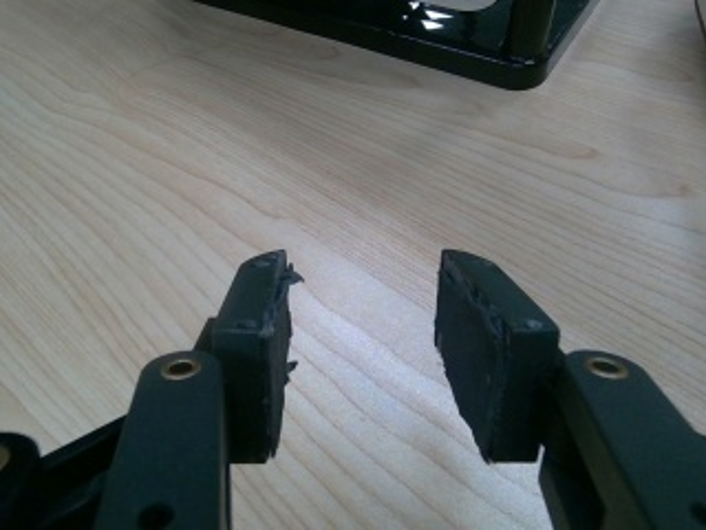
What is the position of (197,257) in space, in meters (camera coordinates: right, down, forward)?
(-0.063, -0.003, 0.191)

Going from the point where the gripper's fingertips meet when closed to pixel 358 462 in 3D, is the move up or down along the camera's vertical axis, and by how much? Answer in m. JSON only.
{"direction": "down", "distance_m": 0.051}

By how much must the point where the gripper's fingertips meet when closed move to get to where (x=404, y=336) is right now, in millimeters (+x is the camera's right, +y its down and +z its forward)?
(15, 16, 50)

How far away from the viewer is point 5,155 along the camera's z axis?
242 millimetres

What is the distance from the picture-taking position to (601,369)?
72 millimetres

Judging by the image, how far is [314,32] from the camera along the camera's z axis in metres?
0.257

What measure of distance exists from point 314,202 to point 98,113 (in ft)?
0.468

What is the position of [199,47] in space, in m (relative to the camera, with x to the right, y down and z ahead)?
(-0.088, -0.124, 0.268)

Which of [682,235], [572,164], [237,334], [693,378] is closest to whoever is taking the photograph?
[237,334]

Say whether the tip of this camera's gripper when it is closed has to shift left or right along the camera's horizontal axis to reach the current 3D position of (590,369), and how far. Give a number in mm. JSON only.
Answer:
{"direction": "right", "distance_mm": 32}

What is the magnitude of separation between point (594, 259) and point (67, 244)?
21.2cm

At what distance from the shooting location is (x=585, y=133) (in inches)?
7.80

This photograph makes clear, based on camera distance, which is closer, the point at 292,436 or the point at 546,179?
the point at 292,436

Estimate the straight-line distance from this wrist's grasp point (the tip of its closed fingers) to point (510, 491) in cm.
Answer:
7.2

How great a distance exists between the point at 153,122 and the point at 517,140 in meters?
0.175

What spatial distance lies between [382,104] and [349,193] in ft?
0.173

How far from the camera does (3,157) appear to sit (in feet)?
0.790

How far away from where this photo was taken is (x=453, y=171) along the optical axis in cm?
19.7

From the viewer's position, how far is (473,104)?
0.705ft

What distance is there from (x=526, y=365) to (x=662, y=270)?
0.119 metres

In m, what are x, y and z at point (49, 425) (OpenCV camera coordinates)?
(-0.107, 0.056, 0.161)

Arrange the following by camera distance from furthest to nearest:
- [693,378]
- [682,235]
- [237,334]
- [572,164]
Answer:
[572,164]
[682,235]
[693,378]
[237,334]

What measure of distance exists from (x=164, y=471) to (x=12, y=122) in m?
0.284

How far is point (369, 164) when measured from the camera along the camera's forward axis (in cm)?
20.5

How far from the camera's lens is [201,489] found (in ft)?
0.167

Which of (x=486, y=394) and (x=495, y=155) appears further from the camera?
(x=495, y=155)

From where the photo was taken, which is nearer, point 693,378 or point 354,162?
point 693,378
